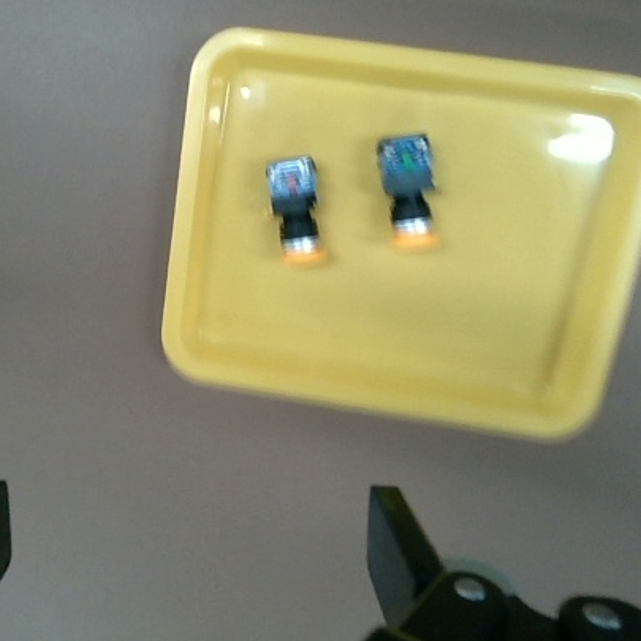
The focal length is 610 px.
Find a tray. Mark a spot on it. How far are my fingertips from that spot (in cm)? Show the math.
Where the fingertips would meet: at (194, 499), depth ≈ 16.4 cm
Tray: at (201, 353), depth ≈ 49.1 cm
Forward = object depth − fingertip depth = 49.1 − 16.4 = 32.7 cm
Right of the fingertips ≈ -1.6 cm
Down from the fingertips ≈ 0.2 cm
Distance = √(forward² + right² + down²) = √(32.7² + (-1.6)² + 0.2²) = 32.7 cm
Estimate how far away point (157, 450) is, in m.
0.527
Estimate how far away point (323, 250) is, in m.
0.476
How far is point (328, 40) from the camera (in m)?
0.424
